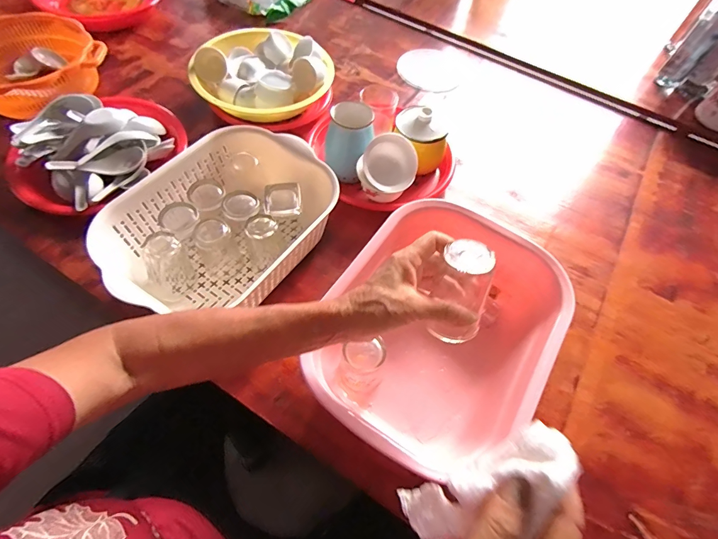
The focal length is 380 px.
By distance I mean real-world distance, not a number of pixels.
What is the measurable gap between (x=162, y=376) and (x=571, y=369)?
0.492m

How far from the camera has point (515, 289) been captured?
518 millimetres

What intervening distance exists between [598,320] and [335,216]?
41.8 cm

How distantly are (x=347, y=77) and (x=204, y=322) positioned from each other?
26.77 inches

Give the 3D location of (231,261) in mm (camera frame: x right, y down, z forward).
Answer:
(-187, -11, 563)

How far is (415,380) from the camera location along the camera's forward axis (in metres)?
0.487

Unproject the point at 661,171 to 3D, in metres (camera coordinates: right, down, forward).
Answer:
(0.574, -0.186, 0.727)

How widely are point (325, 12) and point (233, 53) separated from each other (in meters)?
0.366

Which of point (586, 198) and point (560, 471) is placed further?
point (586, 198)

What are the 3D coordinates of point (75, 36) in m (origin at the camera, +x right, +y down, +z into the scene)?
(-0.548, -0.450, 0.738)

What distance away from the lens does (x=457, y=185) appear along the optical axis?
0.669m

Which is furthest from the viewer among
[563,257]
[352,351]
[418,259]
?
[563,257]

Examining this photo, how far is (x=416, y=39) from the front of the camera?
35.67 inches

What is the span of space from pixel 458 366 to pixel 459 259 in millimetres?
229

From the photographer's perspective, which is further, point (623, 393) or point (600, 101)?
point (600, 101)

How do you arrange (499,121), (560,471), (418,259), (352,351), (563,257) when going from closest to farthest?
1. (560,471)
2. (418,259)
3. (352,351)
4. (563,257)
5. (499,121)

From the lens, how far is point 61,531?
0.269 metres

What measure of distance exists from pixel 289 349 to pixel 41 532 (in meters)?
0.201

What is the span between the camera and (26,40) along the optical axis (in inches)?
29.38

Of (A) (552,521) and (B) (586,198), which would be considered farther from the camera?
(B) (586,198)

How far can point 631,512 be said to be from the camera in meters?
0.432

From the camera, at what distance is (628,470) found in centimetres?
45.2

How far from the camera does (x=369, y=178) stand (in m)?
0.583
